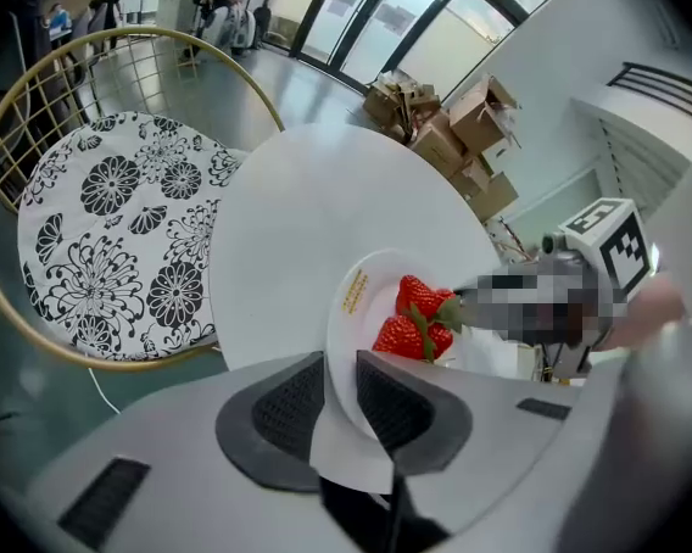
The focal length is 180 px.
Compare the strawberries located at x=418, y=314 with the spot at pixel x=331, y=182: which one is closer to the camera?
strawberries located at x=418, y=314
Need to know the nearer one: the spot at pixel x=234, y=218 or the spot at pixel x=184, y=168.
spot at pixel x=234, y=218
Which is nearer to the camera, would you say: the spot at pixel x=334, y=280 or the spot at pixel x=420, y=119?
spot at pixel x=334, y=280
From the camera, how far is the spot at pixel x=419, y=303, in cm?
13.5
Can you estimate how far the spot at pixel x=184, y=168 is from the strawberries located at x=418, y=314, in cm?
42.3
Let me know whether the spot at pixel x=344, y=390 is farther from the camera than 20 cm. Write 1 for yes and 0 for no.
0
